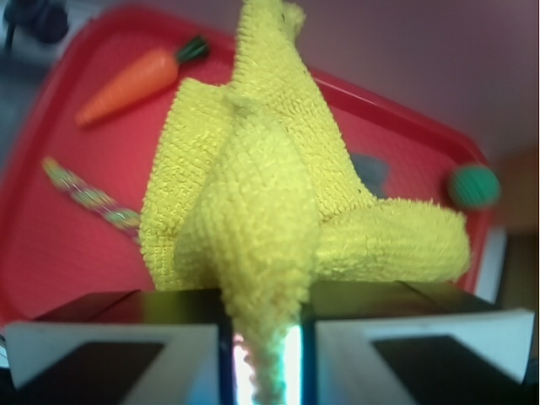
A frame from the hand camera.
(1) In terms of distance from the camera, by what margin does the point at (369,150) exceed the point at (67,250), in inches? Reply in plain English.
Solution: 1.4 inches.
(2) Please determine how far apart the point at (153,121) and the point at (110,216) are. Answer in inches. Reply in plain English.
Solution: They're about 3.8 inches apart.
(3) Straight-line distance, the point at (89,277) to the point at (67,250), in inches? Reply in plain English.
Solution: Roughly 1.2 inches.
